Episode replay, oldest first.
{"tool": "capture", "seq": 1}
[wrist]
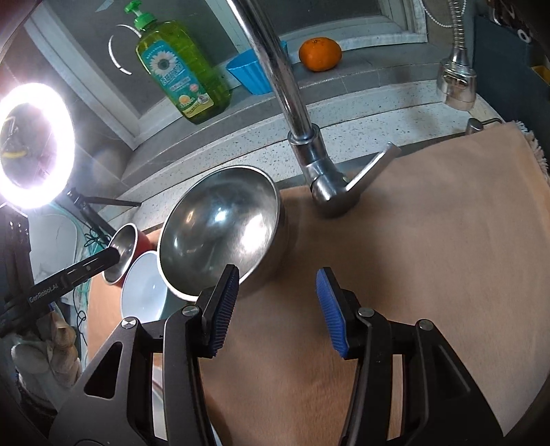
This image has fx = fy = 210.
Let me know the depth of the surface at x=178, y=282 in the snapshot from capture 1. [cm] 18.4cm.
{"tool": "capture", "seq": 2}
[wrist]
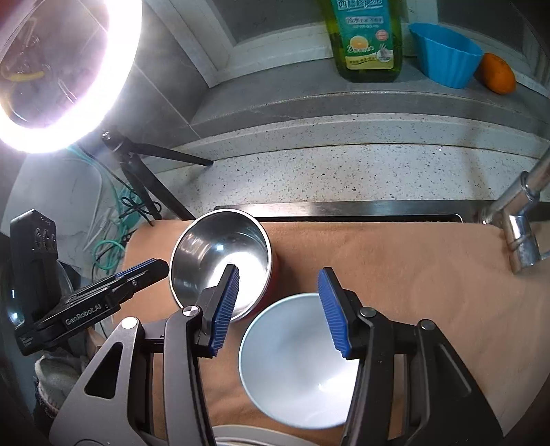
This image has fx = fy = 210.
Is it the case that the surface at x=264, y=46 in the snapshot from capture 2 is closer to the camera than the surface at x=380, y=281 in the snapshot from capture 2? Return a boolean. False
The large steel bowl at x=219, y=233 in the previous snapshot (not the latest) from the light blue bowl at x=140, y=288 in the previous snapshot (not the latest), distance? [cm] 14.6cm.
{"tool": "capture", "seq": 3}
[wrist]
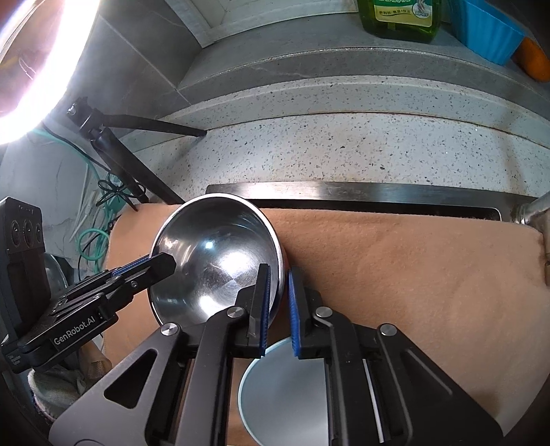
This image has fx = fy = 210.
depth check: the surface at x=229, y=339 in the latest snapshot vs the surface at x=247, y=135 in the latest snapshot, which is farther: The surface at x=247, y=135 in the latest snapshot.
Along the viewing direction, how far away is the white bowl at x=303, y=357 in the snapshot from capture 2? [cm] 15.4cm.
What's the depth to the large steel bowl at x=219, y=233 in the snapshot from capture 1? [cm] 23.1cm.
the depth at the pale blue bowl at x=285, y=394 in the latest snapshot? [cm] 10.7cm.
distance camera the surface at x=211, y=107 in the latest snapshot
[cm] 24.8cm.
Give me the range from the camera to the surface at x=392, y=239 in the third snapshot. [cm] 14.2cm.
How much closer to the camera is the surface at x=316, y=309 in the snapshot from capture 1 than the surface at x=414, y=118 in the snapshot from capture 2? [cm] 2.9cm.
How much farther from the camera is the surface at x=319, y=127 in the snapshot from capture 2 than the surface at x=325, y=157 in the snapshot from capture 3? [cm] 4.9cm.
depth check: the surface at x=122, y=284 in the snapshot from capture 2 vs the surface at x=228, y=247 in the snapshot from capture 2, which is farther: The surface at x=228, y=247 in the snapshot from capture 2.
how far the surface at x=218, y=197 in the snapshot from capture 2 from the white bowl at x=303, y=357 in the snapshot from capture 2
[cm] 26.4cm.
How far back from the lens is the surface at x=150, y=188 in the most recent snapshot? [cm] 20.5cm.
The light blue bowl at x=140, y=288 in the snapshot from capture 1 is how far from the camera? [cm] 23.5cm.
